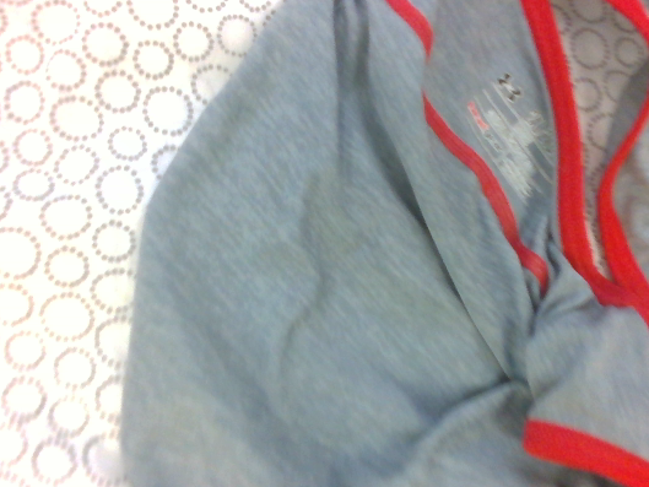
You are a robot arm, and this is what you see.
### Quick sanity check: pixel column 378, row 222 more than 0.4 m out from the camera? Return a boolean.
False

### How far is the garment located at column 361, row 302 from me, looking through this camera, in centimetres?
27.8 cm.

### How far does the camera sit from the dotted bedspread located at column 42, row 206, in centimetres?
26.3 cm.

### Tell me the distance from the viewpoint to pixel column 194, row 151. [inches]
10.6 in.

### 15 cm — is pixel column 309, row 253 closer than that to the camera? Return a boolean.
False

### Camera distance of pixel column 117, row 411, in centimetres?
26.0 cm.

